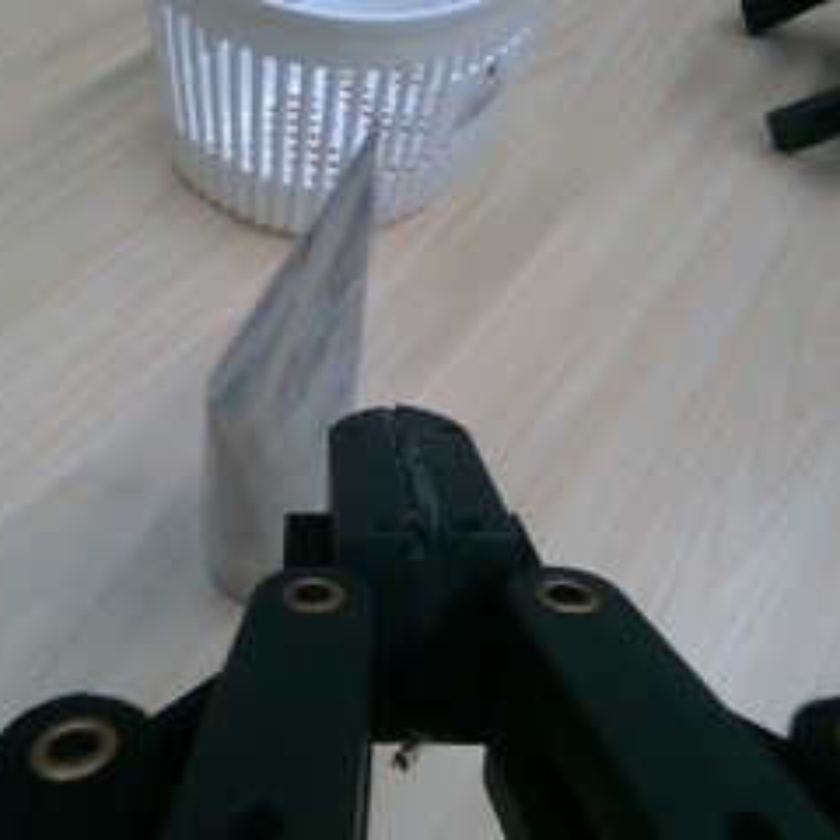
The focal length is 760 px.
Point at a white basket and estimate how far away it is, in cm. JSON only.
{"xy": [285, 71], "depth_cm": 23.4}
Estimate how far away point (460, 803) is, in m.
0.21
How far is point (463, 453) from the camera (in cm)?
9.9
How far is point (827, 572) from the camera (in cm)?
26.1
